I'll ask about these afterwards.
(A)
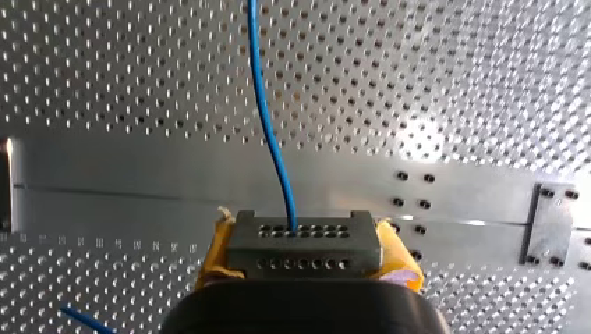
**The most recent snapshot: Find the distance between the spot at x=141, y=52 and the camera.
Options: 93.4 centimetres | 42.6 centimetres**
42.6 centimetres

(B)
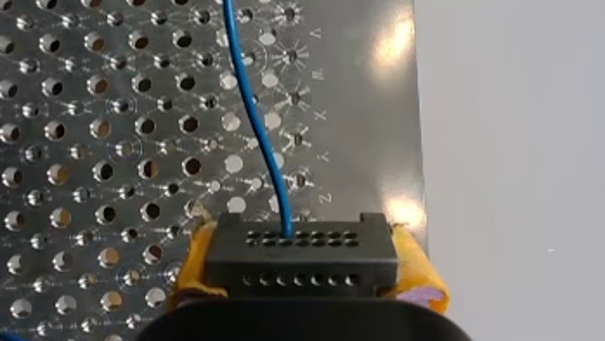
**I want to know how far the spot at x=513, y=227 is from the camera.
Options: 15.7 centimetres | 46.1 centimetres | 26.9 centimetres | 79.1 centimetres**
26.9 centimetres

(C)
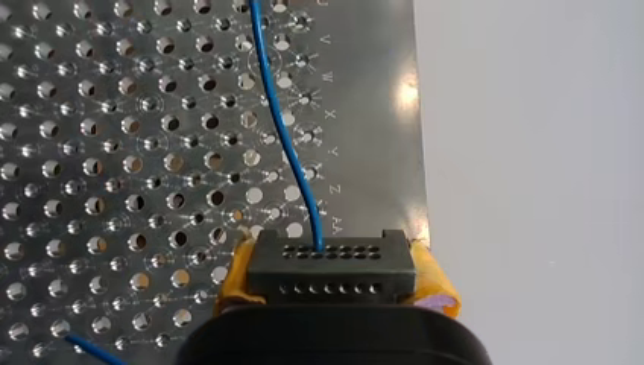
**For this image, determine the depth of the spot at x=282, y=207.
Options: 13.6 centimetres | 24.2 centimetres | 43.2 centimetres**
24.2 centimetres

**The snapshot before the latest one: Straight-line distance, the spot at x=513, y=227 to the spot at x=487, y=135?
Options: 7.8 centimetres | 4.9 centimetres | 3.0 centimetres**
4.9 centimetres

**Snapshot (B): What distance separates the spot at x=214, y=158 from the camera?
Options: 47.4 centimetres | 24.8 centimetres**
24.8 centimetres

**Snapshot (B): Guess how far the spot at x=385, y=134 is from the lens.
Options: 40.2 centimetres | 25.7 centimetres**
25.7 centimetres

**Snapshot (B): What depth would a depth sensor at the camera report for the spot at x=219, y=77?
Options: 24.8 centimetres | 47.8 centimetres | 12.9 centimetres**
24.8 centimetres

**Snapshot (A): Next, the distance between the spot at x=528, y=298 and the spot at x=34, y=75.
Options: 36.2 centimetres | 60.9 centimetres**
60.9 centimetres

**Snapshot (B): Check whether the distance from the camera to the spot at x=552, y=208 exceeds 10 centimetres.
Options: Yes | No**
Yes

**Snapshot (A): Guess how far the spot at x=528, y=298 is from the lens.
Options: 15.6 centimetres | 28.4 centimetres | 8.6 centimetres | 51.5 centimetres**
51.5 centimetres

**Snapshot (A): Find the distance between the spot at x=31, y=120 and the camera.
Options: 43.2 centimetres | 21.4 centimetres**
43.2 centimetres

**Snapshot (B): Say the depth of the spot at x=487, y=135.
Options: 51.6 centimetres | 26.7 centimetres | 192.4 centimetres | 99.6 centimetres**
26.7 centimetres

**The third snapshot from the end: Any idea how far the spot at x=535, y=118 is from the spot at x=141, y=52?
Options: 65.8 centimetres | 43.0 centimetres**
43.0 centimetres

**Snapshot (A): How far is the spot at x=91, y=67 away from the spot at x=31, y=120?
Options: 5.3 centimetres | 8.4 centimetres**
8.4 centimetres

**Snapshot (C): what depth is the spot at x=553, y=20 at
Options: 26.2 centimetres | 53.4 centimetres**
26.2 centimetres

